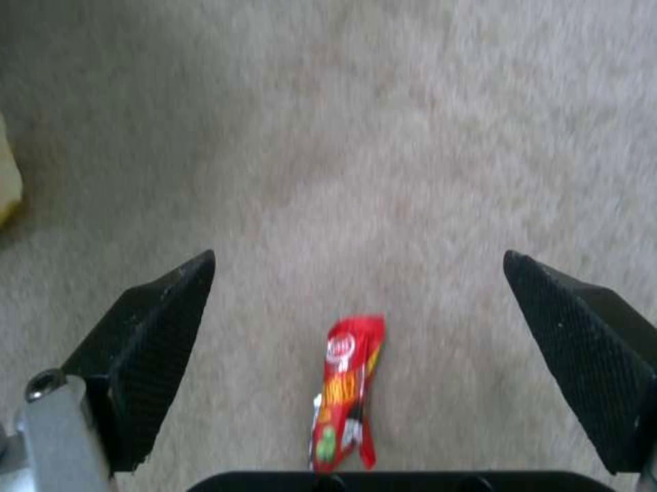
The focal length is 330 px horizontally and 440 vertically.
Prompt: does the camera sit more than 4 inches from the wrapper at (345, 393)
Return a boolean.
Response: True

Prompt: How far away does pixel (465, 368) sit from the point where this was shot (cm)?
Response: It's about 21.4 centimeters away.

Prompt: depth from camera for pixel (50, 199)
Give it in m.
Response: Approximately 0.249 meters.

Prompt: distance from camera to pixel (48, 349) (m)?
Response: Close to 0.229 meters.

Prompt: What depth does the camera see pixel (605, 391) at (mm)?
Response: Approximately 77 millimeters.

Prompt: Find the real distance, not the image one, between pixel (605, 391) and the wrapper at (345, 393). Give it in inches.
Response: ~5.7 inches

